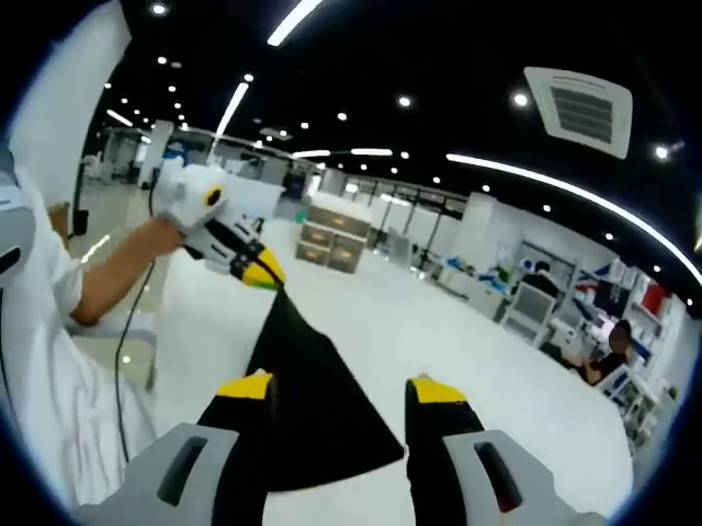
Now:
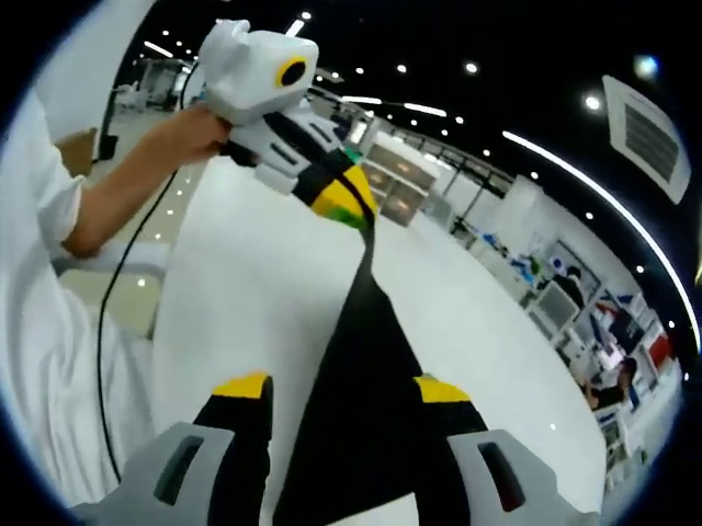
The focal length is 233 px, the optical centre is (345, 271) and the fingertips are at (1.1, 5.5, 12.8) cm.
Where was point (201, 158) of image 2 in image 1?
[169, 251]
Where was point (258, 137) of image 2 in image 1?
[202, 242]
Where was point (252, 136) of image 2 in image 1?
[198, 241]
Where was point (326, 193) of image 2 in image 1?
[247, 272]
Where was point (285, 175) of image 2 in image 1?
[222, 265]
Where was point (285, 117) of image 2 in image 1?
[218, 222]
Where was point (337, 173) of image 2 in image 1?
[253, 257]
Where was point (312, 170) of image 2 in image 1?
[237, 258]
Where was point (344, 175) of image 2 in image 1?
[258, 258]
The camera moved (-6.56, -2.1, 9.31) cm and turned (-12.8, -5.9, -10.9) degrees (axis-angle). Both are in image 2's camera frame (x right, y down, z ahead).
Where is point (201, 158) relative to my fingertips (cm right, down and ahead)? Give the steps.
Same point in image 1: (169, 251)
Lens distortion: too large to triangulate
Depth by eye: about 16.8 cm
Right of the camera: about -13.5 cm
Down from the camera: about -10.6 cm
Offset = (right, down, depth) - fingertips = (-13.5, -10.6, 16.8) - (1.1, 5.5, 12.8) = (-14.6, -16.1, 4.0) cm
Between the fingers? no
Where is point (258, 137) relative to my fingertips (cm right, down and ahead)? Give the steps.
Same point in image 1: (202, 242)
Lens distortion: too large to triangulate
Depth by eye: about 14.1 cm
Right of the camera: about -6.4 cm
Down from the camera: about -9.8 cm
Offset = (right, down, depth) - fingertips = (-6.4, -9.8, 14.1) - (1.1, 5.5, 12.8) = (-7.5, -15.3, 1.3) cm
Between the fingers? no
